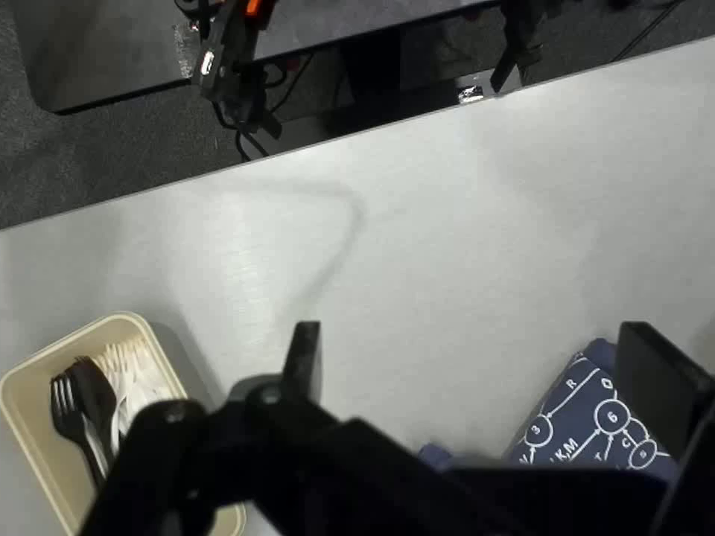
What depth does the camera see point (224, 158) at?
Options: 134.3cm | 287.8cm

134.3cm

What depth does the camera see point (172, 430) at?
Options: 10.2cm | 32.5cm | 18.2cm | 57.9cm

10.2cm

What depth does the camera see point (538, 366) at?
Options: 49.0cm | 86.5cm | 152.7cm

49.0cm

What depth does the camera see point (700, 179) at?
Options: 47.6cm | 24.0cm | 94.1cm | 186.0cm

47.6cm

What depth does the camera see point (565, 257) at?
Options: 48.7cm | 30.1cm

48.7cm

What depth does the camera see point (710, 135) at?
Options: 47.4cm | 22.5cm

47.4cm

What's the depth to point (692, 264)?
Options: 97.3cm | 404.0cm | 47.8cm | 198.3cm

47.8cm

